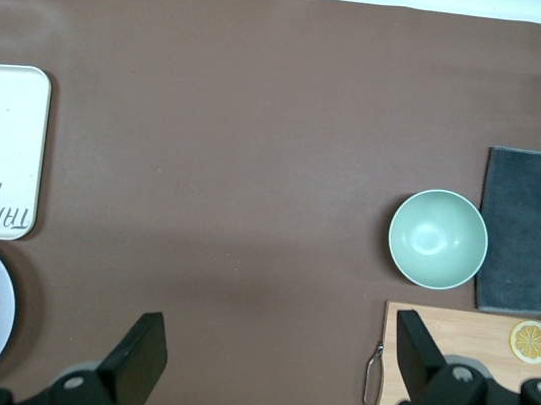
If you set the slice next to the mint-green bowl at (437,230) on a table, which would be smaller?
=> slice
Which direction, right or left, gets the slice over to the mint-green bowl at (437,230)?
=> left
Which direction in the image, down or up, should the mint-green bowl at (437,230) be moved toward the slice?
=> down
When the mint-green bowl at (437,230) is moved to the cutting board at (475,334), is the motion up or down in the image?
=> down
Right or left? Which way must the cutting board at (475,334) be moved for it to appear horizontally centred in the photo?
=> left
